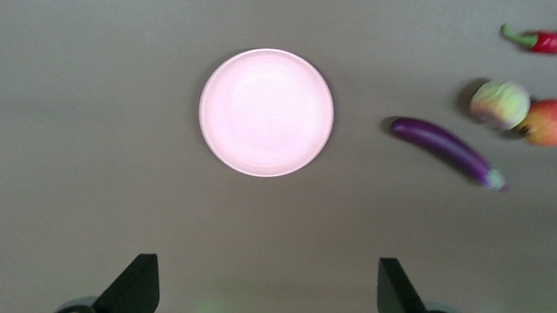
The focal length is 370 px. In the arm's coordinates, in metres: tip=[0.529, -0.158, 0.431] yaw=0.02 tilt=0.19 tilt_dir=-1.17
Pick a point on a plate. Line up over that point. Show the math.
Plate: pixel (267, 111)
Where the gripper would land: (264, 106)
Gap right in the image ≈ 0.003 m
Gap up in the image ≈ -0.008 m
Image right, in the arm's axes = (cos(yaw), sin(yaw)) = (cos(0.02), sin(0.02)) = (1.000, 0.020)
Image up, in the arm's axes = (-sin(yaw), cos(yaw)) = (-0.020, 1.000)
Move = gap right · image right + gap up · image up = 0.003 · (1.000, 0.020) + (-0.008) · (-0.020, 1.000) = (0.003, -0.008) m
New position = tip + move = (0.529, -0.158) + (0.003, -0.008) = (0.532, -0.166) m
Length of the move = √(0.003² + (-0.008)²) = 0.009 m
Already lined up (within 0.02 m)? 0.009 < 0.02, so yes
